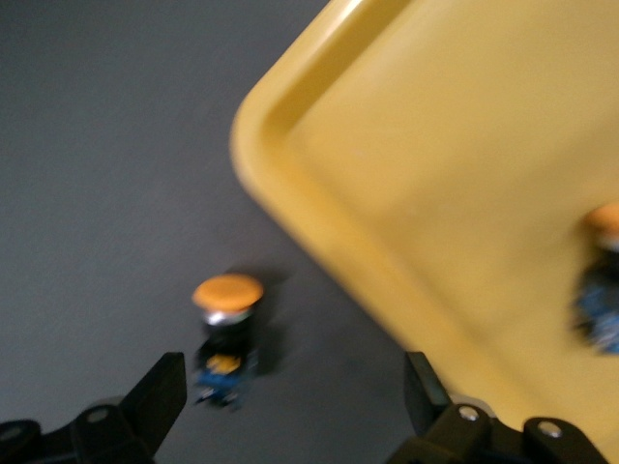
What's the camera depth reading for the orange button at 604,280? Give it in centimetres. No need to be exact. Looks like 22 cm.
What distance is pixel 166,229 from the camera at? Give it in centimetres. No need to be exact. Pixel 166,229 sits about 25 cm away.
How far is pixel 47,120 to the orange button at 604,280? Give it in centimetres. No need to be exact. Roughly 35 cm in a straight line.
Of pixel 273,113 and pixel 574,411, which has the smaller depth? Looks like pixel 273,113.
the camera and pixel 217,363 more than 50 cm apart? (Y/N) N.
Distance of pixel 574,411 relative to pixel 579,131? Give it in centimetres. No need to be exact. I'd say 18 cm.
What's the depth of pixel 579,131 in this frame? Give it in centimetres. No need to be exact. Estimated at 20 cm.
